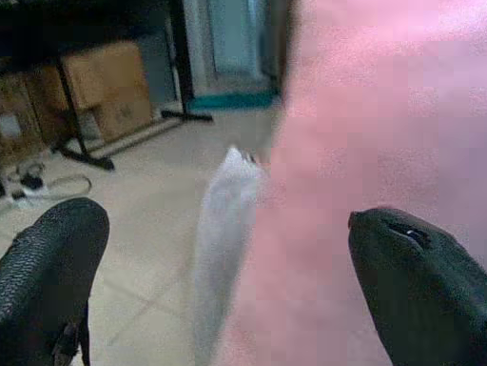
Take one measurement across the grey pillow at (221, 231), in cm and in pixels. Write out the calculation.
True size ≈ 32.6 cm
Edge pixels: (193, 331), (245, 152)
Size in the image = √((245 - 193)² + (331 - 152)²) = 186 px
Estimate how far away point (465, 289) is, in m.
0.07
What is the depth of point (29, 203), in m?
1.40
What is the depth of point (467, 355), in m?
0.06
